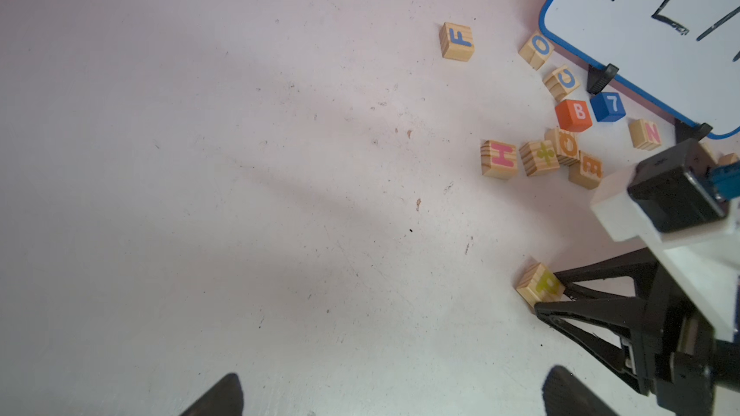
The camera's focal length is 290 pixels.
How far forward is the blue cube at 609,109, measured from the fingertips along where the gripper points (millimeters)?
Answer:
291 millimeters from the fingertips.
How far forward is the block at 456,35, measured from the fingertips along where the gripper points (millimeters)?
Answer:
278 millimeters from the fingertips.
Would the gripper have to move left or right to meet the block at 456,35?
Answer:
The answer is right.
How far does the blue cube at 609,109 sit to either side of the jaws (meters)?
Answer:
Maybe 0.263 meters to the right.
